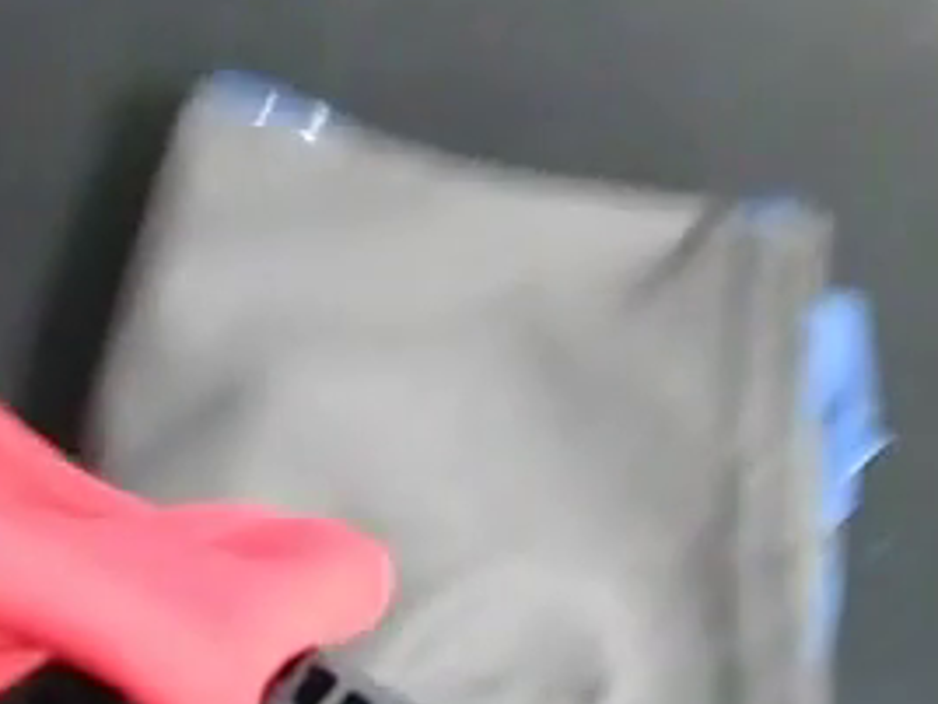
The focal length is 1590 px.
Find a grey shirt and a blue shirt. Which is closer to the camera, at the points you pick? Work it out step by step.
Grey shirt: at (467, 478), depth ≈ 37.0 cm
Blue shirt: at (845, 387), depth ≈ 42.6 cm
Compare the depths: 37.0 < 42.6
Closer to the camera: grey shirt
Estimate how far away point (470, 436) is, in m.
0.38
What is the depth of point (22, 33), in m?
0.42
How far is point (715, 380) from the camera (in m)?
0.40
